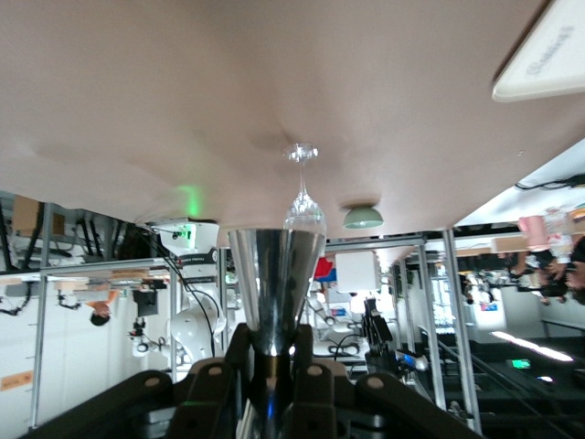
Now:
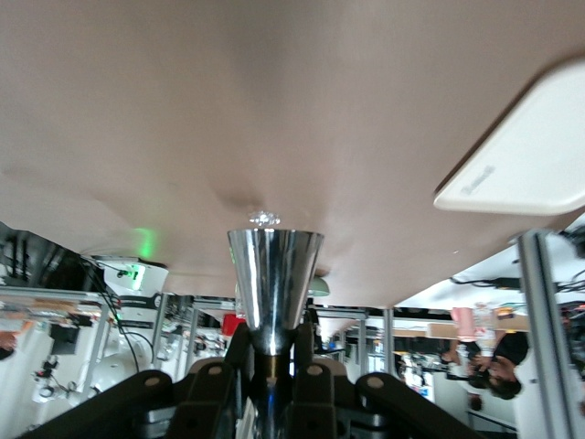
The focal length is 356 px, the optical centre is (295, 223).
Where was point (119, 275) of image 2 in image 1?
[174, 237]
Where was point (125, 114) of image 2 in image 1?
[126, 58]
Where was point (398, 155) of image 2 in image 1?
[444, 39]
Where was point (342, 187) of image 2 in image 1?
[380, 97]
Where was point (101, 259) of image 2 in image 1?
[154, 224]
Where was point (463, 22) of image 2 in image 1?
out of view
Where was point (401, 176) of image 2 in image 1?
[449, 69]
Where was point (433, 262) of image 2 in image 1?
[495, 170]
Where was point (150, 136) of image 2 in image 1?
[159, 80]
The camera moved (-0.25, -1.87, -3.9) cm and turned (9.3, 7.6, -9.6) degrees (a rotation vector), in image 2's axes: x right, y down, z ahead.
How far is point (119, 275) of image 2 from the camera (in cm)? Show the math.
Match in image 1: (174, 237)
Lens distortion: small
With the camera's turn undone = (174, 237) rotated by (-9.3, -7.6, 9.6) degrees = (110, 272)
Disparity in x = 110 - 119 = -9 px, too small to triangulate
Depth by eye: about 115.4 cm
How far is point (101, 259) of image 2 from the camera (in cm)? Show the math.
Match in image 1: (154, 224)
Lens distortion: small
With the camera's turn undone = (154, 224) rotated by (-9.3, -7.6, 9.6) degrees = (92, 254)
Disparity in x = 92 - 101 = -9 px, too small to triangulate
Depth by eye: about 115.5 cm
